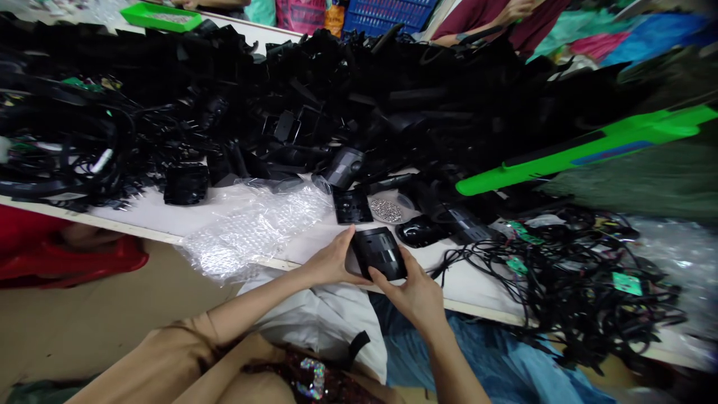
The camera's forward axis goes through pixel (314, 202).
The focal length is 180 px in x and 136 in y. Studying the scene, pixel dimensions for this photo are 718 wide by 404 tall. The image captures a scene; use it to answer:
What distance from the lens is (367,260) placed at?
0.994ft

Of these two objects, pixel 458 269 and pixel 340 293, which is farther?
pixel 340 293

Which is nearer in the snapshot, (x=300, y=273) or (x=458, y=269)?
(x=300, y=273)

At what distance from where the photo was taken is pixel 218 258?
30.9cm

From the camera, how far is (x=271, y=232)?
35.0 centimetres

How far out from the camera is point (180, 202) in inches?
13.67

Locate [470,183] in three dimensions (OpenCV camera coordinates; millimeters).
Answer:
(240, -38, 270)

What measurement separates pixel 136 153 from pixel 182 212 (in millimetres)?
179

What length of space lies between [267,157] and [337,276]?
1.122 ft

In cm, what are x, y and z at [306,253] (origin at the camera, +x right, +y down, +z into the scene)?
(-1.6, 13.6, 35.4)

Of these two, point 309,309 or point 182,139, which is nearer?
point 182,139

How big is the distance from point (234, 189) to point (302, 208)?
152 millimetres

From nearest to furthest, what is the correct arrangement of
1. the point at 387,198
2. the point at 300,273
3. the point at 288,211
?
the point at 300,273, the point at 288,211, the point at 387,198

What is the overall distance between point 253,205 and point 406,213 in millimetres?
345

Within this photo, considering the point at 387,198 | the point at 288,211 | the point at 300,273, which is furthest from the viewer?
the point at 387,198

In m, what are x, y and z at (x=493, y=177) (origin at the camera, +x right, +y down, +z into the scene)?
(0.248, -0.045, 0.244)

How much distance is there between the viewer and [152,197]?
0.38 m

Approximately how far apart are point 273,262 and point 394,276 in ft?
0.69

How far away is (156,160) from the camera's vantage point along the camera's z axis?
37.0 cm

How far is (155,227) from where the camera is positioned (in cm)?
35.0

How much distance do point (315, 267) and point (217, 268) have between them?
0.17 meters

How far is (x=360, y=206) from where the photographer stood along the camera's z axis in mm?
388

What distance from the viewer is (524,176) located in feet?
0.72
